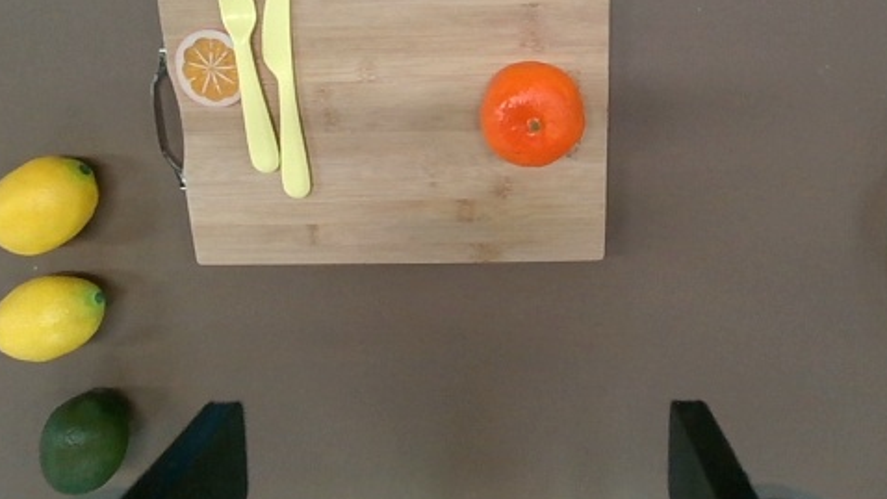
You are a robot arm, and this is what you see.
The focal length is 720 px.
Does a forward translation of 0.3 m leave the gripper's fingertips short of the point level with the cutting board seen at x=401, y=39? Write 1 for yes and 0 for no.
1
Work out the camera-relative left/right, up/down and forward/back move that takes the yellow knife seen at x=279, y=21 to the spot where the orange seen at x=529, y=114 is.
Right: 0.180 m, then down: 0.069 m, then back: 0.037 m
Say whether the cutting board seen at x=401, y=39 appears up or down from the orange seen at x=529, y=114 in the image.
Up
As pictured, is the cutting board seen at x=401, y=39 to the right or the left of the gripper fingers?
Left
